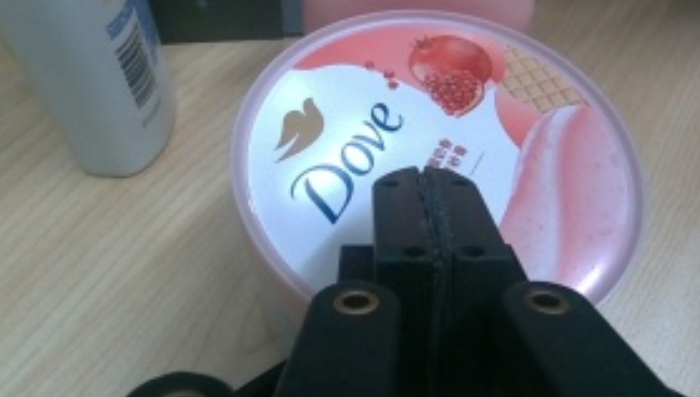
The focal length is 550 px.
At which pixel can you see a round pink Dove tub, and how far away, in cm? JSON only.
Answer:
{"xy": [440, 149], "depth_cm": 11.1}

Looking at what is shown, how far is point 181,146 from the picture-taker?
0.21 meters

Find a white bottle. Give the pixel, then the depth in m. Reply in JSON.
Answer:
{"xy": [71, 36], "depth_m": 0.151}

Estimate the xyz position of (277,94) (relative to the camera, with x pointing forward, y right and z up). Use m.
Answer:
(0.117, -0.015, 0.022)

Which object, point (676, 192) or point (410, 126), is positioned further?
point (676, 192)

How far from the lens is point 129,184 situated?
0.20 meters

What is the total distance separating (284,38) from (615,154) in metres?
0.17

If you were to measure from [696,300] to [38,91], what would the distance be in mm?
226

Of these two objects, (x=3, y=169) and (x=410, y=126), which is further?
(x=3, y=169)

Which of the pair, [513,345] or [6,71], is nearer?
[513,345]

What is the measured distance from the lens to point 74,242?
0.19 meters

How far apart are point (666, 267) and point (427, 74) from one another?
12.7 centimetres

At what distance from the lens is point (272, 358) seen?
168 millimetres

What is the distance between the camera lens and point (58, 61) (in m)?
0.16

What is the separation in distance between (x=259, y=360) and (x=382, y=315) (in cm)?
10.8

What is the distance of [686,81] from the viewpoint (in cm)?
24.4

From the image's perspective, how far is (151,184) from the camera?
200 mm

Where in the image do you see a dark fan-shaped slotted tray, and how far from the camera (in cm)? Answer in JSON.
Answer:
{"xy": [217, 1], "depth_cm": 22.5}

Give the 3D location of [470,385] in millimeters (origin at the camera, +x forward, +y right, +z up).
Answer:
(81, 18, -28)

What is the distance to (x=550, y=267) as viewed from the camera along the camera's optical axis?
0.10m
